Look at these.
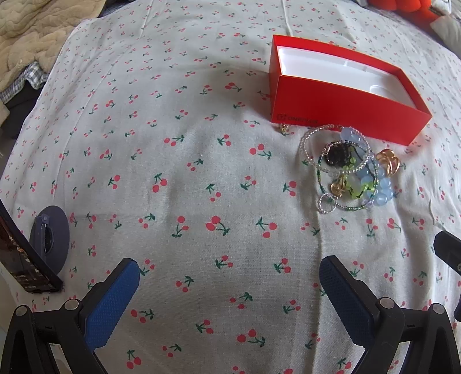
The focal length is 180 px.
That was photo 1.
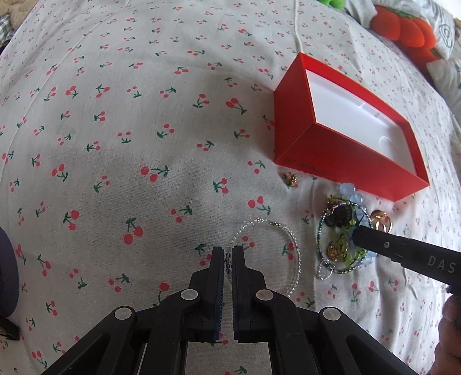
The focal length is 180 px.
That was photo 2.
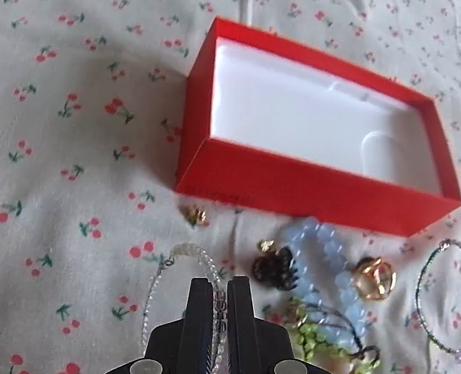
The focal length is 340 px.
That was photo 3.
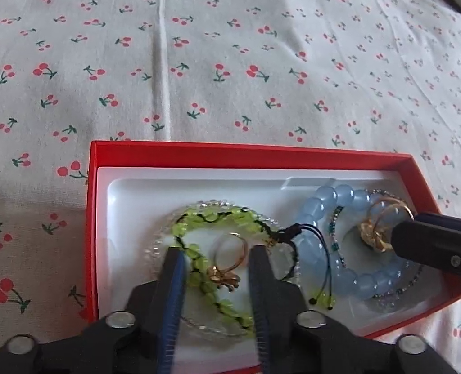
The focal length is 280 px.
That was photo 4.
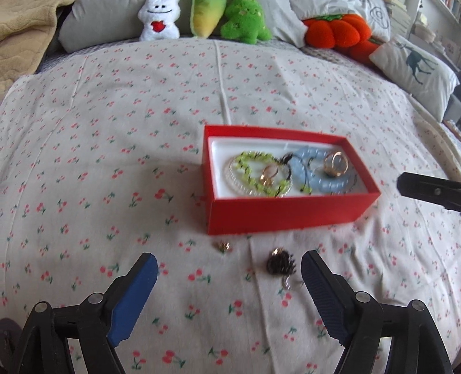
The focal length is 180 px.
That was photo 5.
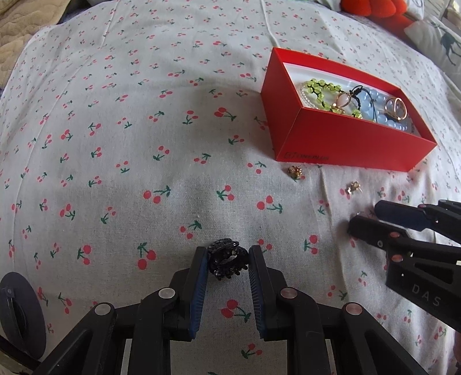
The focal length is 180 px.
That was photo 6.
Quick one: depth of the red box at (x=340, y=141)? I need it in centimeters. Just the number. 14.5
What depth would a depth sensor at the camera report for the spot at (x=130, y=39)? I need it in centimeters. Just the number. 24.8
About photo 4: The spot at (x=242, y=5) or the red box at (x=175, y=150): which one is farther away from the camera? spot at (x=242, y=5)
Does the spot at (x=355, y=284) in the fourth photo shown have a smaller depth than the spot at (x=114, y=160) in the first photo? yes
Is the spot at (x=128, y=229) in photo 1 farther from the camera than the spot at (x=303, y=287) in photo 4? yes
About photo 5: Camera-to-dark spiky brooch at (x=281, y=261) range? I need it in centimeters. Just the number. 17.8
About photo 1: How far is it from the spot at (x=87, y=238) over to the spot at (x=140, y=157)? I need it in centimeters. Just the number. 9.5
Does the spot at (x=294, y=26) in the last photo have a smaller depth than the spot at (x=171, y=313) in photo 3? no
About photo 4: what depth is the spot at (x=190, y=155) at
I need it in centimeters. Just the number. 14.0
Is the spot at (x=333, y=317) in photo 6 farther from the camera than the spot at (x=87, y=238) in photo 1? no
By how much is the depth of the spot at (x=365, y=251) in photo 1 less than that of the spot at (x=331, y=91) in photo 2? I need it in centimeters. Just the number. 3.7
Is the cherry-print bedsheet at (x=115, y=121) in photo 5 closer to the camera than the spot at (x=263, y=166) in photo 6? no
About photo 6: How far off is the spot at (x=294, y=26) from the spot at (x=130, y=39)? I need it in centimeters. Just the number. 29.6
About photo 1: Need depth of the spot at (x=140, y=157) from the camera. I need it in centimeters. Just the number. 18.7
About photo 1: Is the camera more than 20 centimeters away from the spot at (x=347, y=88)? no
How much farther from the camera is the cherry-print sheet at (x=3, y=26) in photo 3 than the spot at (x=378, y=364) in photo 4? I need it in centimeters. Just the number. 16.7
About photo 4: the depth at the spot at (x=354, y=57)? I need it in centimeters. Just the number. 32.0
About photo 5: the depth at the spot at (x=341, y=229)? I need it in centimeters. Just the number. 21.6
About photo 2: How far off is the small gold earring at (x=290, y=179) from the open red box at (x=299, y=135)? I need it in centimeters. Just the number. 4.0
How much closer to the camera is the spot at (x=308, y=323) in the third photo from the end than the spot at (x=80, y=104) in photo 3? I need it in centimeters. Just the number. 15.1
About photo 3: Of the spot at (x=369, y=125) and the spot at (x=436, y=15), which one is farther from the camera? spot at (x=436, y=15)
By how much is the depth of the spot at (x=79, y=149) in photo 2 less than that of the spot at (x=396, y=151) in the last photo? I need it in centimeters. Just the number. 2.1
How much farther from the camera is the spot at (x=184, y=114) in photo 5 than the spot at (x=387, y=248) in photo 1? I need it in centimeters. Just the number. 15.2
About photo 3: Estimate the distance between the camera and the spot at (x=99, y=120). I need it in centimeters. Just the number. 22.8
